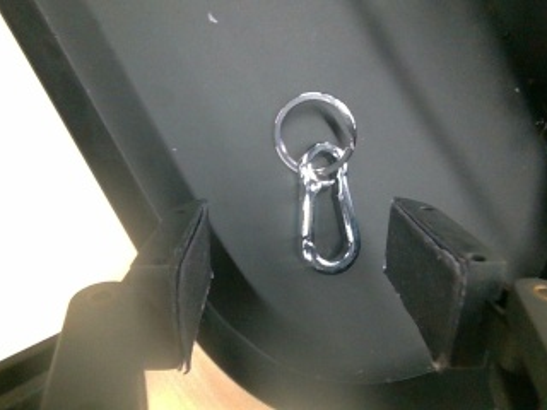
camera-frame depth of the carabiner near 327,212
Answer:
around 14.6 cm
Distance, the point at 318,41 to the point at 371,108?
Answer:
around 3.3 cm
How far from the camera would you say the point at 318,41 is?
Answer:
around 14.2 cm
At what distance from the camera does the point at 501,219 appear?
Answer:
around 14.7 cm
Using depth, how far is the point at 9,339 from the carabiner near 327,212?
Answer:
around 13.9 cm
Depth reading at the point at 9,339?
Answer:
around 14.8 cm
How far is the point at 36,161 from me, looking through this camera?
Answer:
around 14.4 cm
